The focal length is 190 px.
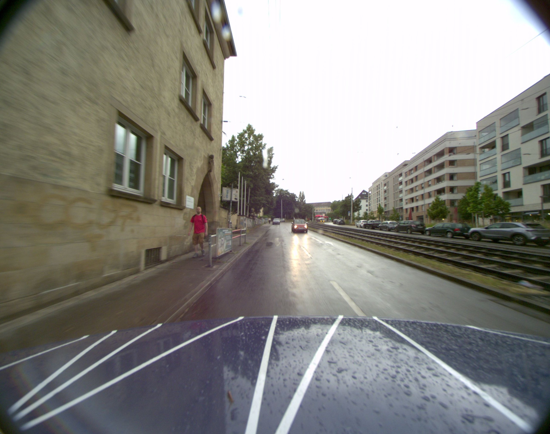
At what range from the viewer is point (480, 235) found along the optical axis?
49.4ft

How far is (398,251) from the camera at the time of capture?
9.57m

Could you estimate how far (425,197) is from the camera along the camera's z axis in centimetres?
5035

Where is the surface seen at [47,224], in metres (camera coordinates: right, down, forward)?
(-3.48, 0.08, 2.94)

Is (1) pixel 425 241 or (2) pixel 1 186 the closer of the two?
(2) pixel 1 186

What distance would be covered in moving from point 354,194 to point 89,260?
60.6m

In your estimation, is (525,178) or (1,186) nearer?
(1,186)

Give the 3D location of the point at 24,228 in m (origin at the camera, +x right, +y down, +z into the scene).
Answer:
(-3.46, 0.12, 2.66)

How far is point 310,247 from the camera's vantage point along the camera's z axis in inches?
419

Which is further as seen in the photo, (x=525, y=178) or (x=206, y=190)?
(x=525, y=178)

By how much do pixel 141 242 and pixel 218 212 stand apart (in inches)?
250

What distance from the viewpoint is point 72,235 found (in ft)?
10.8

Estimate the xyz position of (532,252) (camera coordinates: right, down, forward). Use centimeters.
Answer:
(1343, 177, 1012)

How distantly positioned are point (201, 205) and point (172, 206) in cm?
399

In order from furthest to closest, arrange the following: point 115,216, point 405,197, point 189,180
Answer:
1. point 405,197
2. point 189,180
3. point 115,216

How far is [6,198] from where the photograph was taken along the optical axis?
2.48 meters

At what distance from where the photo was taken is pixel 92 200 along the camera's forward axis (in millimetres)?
3619

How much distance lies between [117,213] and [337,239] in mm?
12354

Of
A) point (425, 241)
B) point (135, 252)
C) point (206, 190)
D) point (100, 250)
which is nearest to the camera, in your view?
point (100, 250)

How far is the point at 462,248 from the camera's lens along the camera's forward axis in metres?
11.1

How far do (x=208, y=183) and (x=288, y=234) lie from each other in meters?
11.3

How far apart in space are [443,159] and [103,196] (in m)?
58.5

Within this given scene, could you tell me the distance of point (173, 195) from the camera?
269 inches
